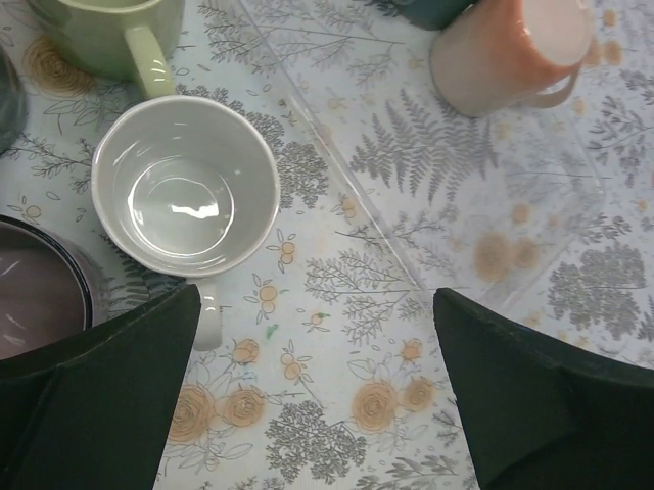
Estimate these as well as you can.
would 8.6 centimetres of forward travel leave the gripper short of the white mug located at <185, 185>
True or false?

True.

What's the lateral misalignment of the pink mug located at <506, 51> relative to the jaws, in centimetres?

For the pink mug located at <506, 51>: 13.5 centimetres to the right.

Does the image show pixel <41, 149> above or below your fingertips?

In the image, pixel <41, 149> is above the fingertips.

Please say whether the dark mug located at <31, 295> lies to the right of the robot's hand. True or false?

False.

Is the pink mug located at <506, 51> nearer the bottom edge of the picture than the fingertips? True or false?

False.

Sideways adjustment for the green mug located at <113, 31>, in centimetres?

9.9 centimetres to the left to line up with the green mug located at <113, 31>.

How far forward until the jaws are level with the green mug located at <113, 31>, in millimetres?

123 millimetres in the pointing direction.

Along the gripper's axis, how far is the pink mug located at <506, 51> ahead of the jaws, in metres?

The pink mug located at <506, 51> is 0.210 metres ahead.

